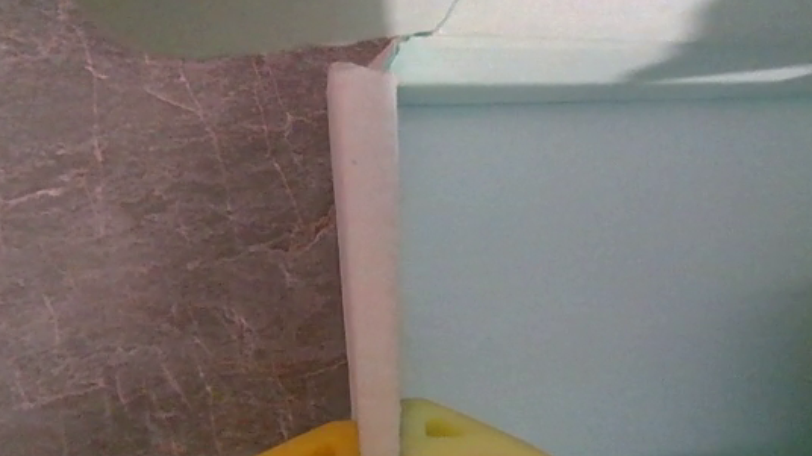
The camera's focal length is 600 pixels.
Lateral shift needed to align the end effector with the paper box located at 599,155? right 4.4 cm
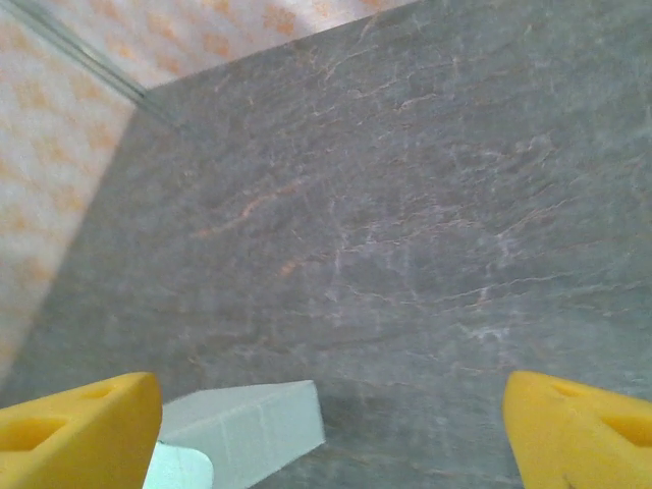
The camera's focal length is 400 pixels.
Lateral shift needed to align the end effector with the white block located at 252,428? left 4.4 cm
